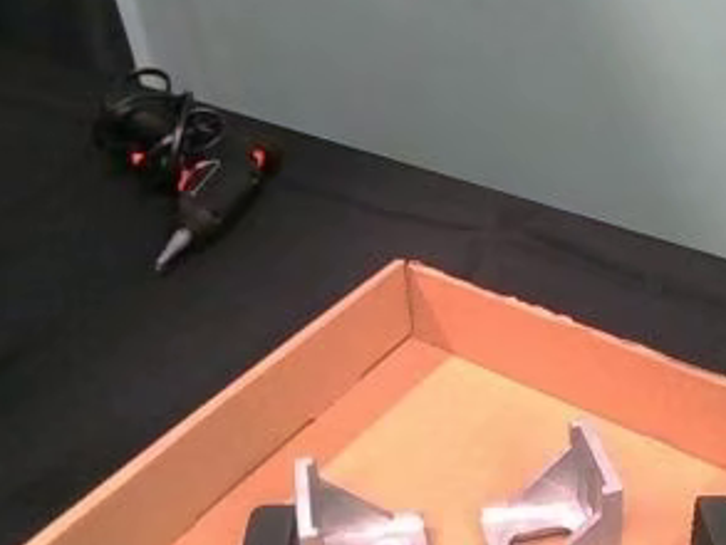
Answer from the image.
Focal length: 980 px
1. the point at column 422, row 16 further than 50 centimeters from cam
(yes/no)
Yes
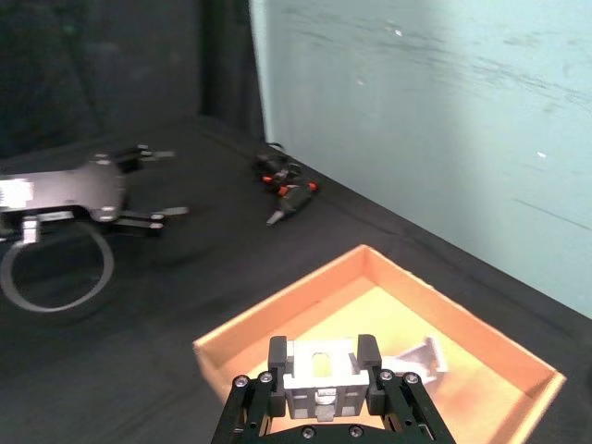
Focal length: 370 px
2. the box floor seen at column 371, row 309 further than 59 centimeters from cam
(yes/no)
No
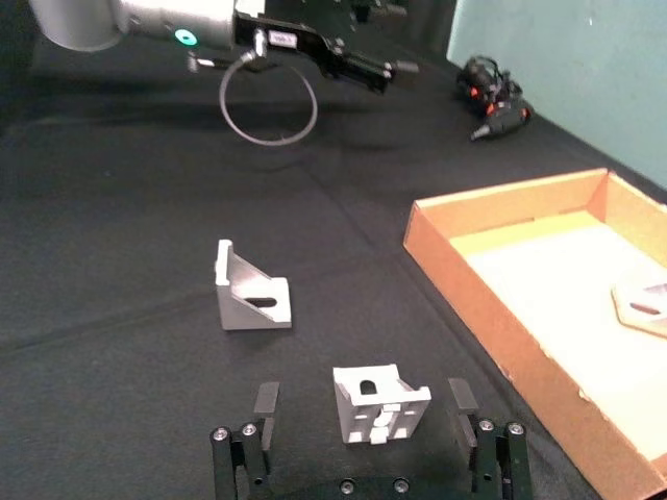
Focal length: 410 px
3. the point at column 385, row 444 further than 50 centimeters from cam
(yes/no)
No
